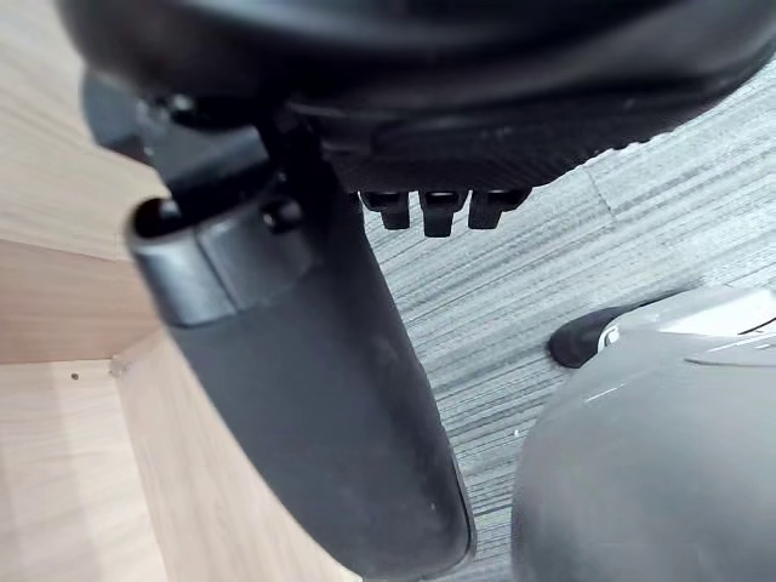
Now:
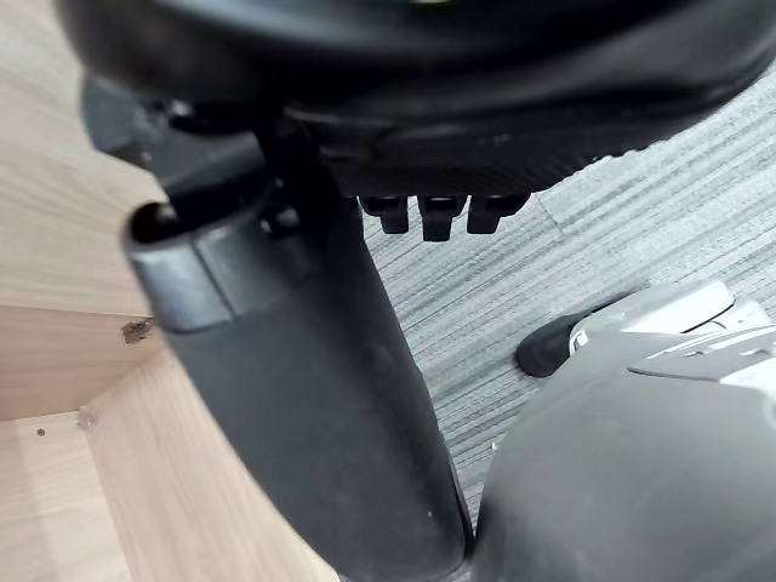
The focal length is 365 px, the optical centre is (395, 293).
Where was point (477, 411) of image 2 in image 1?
[502, 397]
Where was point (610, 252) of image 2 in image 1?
[665, 244]
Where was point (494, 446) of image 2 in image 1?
[516, 433]
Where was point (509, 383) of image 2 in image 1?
[539, 372]
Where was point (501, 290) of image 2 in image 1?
[541, 275]
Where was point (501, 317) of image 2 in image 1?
[538, 303]
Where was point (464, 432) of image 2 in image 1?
[487, 416]
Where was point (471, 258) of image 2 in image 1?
[512, 240]
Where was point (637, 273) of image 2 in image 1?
[691, 268]
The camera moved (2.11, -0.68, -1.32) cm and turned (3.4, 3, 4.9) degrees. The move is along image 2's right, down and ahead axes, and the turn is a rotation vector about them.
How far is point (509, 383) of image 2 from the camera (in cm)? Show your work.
In image 1: (539, 372)
Lens distortion: small
Corrected for the turn = (539, 372) rotated by (-3.4, -3, -4.9) degrees = (526, 381)
Parallax in x = 526 − 509 = 17 px
Pixels from centre = 526 − 395 = 131 px
Depth = (focal length × move right − pixels from centre × move ahead) / parallax = (365 × 2.11 − 131 × (-1.32)) / 17 = (770.15 − (-172.92)) / 17 = 943.07 / 17 = 55.5 cm
